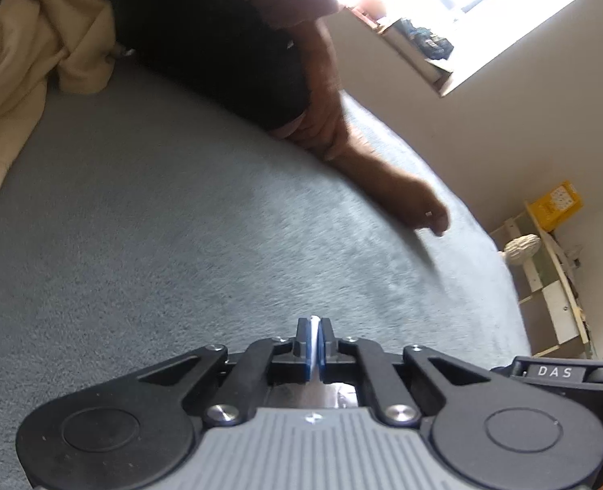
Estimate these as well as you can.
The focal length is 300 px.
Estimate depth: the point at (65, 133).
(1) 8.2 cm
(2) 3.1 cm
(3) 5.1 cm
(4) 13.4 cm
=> (4) 13.4 cm
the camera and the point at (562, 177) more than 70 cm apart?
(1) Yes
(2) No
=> (1) Yes
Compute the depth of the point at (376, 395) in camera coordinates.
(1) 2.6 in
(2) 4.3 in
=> (1) 2.6 in
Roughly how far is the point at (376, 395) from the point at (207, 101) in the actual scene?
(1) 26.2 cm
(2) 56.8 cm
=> (1) 26.2 cm
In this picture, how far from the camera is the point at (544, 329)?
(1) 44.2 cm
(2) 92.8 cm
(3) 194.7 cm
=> (2) 92.8 cm
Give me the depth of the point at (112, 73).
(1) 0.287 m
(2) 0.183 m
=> (2) 0.183 m
